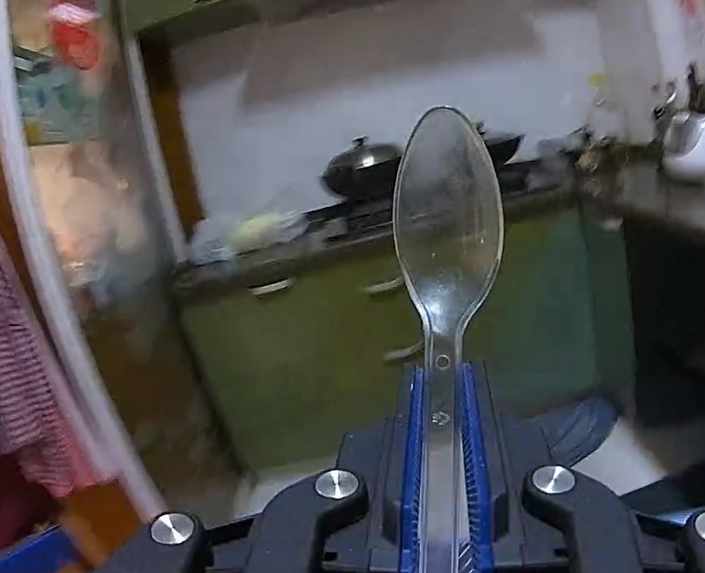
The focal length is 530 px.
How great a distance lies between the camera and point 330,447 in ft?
5.800

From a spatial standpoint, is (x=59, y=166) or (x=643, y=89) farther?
(x=643, y=89)

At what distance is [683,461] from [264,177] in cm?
175.3

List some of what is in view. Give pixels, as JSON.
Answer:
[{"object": "clear plastic spoon", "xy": [448, 238]}]

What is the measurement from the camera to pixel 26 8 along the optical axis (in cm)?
97.6

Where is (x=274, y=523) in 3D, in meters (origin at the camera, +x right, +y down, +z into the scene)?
(-0.013, 0.037, 0.076)

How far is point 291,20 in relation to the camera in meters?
1.849

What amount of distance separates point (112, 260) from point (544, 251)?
1.254m

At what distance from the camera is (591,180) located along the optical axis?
4.940 feet

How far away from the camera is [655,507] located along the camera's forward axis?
116.3 centimetres

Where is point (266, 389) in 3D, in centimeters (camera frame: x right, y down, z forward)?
(-28.5, 33.7, 169.1)

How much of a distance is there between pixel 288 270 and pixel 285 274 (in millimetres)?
17

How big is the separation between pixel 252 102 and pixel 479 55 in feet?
2.999

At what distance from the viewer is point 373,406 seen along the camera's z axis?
171.0cm

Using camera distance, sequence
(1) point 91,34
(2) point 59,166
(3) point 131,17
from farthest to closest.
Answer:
(3) point 131,17 → (1) point 91,34 → (2) point 59,166

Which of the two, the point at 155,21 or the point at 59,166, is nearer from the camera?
the point at 59,166

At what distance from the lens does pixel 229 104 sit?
195.8 cm

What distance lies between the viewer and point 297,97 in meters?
1.946
